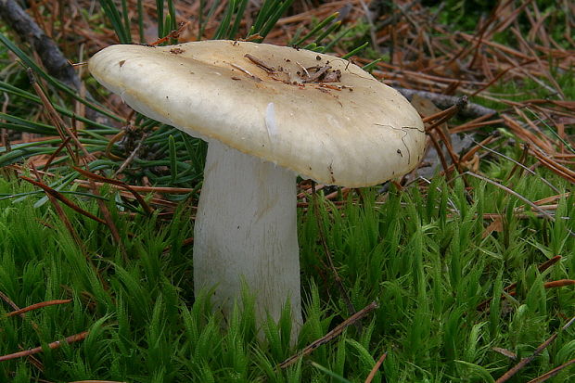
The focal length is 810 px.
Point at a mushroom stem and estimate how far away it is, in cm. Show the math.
Pixel: (248, 235)
Endpoints: (229, 147), (262, 320)
Size in the image = √((262 - 229)² + (320 - 147)²) = 176 px
Real size ≈ 4.8 cm
Depth = focal length × real size / size in the image = 810 × 4.8 / 176 = 22.1 cm
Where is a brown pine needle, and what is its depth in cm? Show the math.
Pixel: (329, 335)
Endpoints: (279, 367), (376, 303)
Size in the image = √((376 - 279)² + (367 - 303)²) = 116 px
Real size ≈ 3.0 cm
Depth = focal length × real size / size in the image = 810 × 3.0 / 116 = 20.9 cm
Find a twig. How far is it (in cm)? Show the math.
Pixel: (328, 256)
Endpoints: (312, 182), (358, 328)
Size in the image = √((358 - 312)² + (328 - 182)²) = 153 px
Real size ≈ 4.2 cm
Depth = focal length × real size / size in the image = 810 × 4.2 / 153 = 22.2 cm
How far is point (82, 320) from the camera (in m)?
0.210
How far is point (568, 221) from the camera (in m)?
0.262
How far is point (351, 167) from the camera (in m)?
0.186
